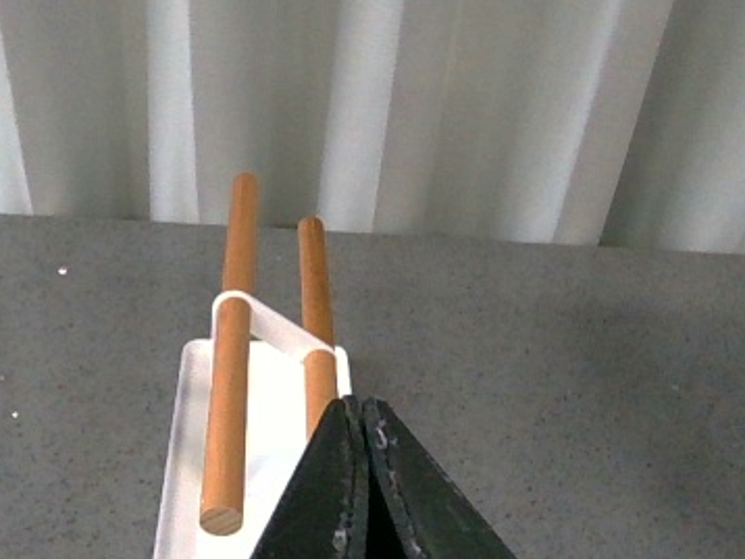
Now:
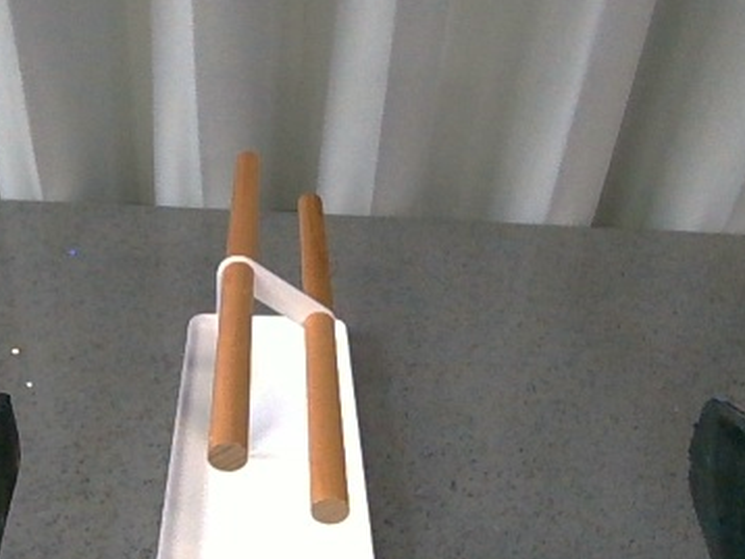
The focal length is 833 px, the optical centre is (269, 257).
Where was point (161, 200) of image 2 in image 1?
[155, 215]
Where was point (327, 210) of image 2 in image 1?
[328, 229]
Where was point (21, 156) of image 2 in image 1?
[12, 169]
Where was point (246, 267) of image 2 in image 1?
[243, 303]
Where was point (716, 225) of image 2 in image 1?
[729, 244]
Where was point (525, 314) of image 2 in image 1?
[532, 340]
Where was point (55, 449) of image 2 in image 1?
[40, 486]
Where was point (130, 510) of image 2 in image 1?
[118, 554]
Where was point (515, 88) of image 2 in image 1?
[523, 103]
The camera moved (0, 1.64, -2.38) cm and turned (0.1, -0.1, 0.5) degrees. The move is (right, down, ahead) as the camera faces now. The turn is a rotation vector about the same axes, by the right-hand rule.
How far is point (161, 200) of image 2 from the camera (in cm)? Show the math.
Match in image 1: (155, 215)
Lens distortion: small
Corrected for the turn = (155, 215) rotated by (-0.1, 0.1, -0.5) degrees = (156, 217)
Parallax in y = 217 - 200 = 17 px
Pixels from centre = 217 - 257 = -40 px
Depth = (focal length * move down - pixels from centre * move ahead) / parallax = (833 * 1.64 - (-40) * (-2.38)) / 17 = (1366.12 - 95.2) / 17 = 1270.92 / 17 = 74.8 cm
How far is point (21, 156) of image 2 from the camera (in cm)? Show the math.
Match in image 1: (12, 169)
Lens distortion: small
Corrected for the turn = (12, 169) rotated by (-0.1, 0.1, -0.5) degrees = (13, 173)
Parallax in y = 173 - 156 = 17 px
Pixels from centre = 173 - 257 = -84 px
Depth = (focal length * move down - pixels from centre * move ahead) / parallax = (833 * 1.64 - (-84) * (-2.38)) / 17 = (1366.12 - 199.92) / 17 = 1166.2 / 17 = 68.6 cm
